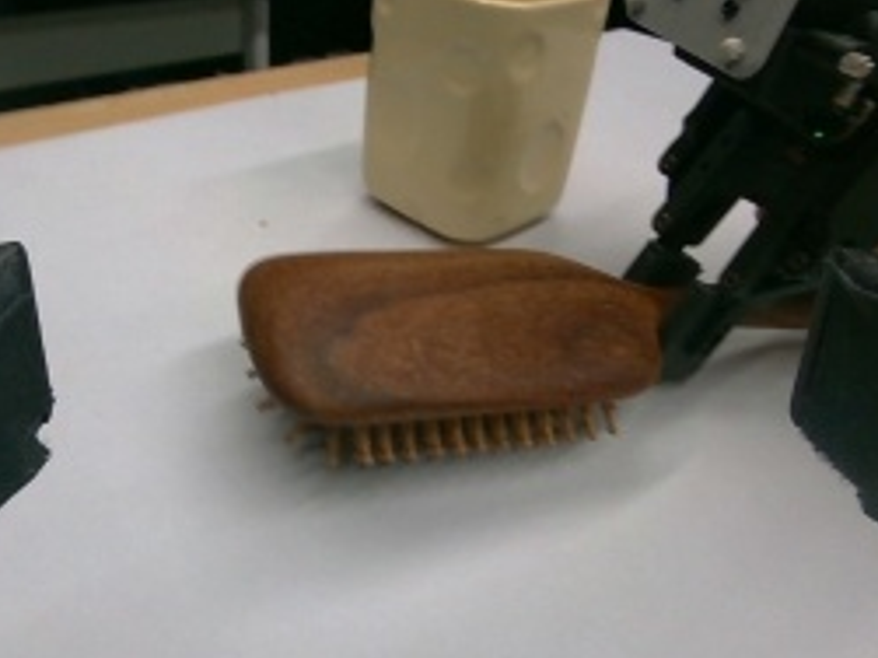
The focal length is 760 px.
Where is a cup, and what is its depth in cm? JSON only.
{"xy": [487, 22], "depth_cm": 28.9}
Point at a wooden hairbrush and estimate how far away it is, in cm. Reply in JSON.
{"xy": [435, 355], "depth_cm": 22.2}
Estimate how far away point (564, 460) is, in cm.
24.3
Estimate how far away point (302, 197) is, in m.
0.382
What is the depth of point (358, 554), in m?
0.207
